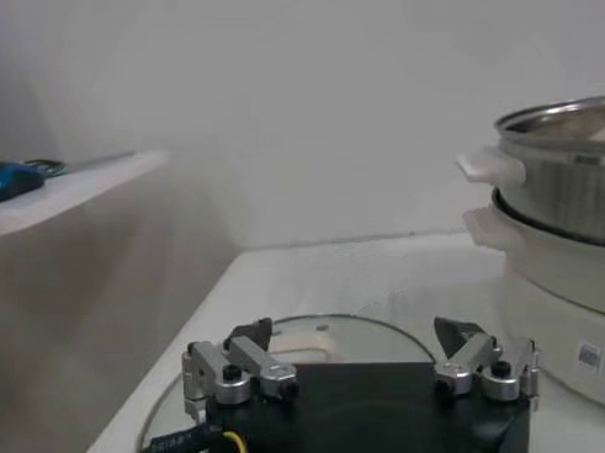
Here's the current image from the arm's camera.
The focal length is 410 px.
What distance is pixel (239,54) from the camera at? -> 0.66m, roughly.
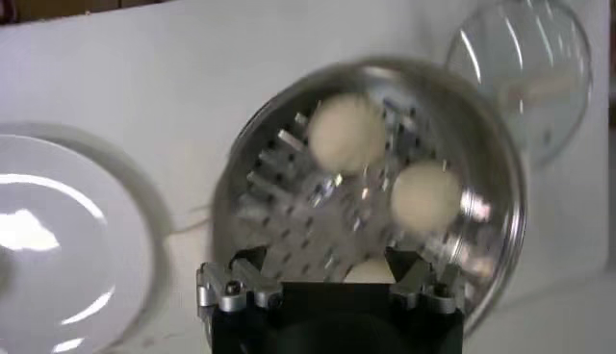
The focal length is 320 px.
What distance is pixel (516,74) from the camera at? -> 0.51m, roughly.
